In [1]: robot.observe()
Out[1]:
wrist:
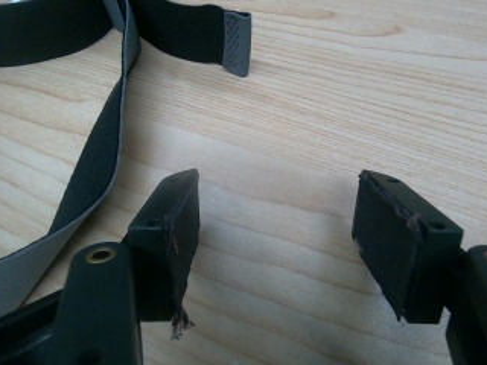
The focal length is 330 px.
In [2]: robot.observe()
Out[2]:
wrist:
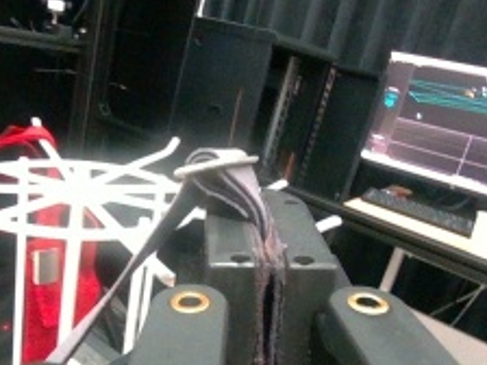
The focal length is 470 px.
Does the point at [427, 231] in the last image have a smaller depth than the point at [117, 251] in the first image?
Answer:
No
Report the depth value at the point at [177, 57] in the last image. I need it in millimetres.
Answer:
1520 millimetres
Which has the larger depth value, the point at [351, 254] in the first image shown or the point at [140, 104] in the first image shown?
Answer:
The point at [140, 104] in the first image shown
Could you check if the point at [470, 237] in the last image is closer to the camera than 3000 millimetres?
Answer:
Yes
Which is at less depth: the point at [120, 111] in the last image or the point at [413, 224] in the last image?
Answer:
The point at [413, 224] in the last image
